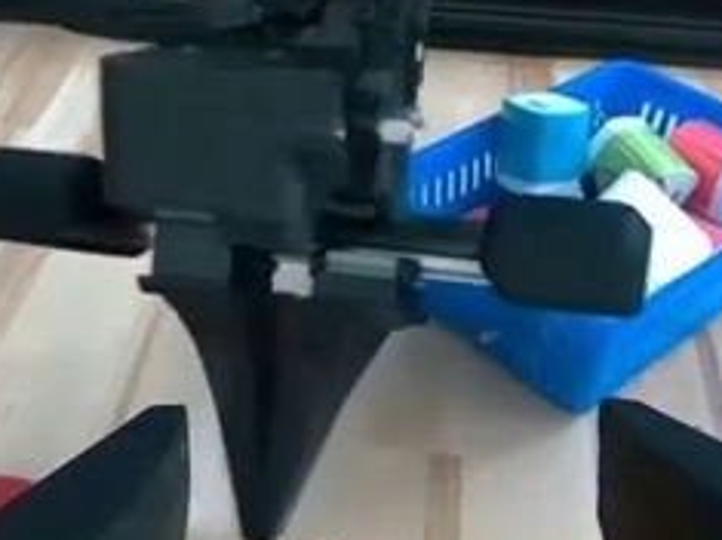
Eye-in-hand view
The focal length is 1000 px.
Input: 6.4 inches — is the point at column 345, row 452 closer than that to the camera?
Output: No
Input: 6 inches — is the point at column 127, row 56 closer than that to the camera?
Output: No
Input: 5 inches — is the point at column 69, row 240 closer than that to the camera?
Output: No
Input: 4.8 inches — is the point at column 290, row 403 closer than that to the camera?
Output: No
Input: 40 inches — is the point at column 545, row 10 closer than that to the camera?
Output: Yes
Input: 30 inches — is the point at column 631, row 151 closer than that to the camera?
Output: Yes
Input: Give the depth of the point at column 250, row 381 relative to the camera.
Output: 10.5 inches
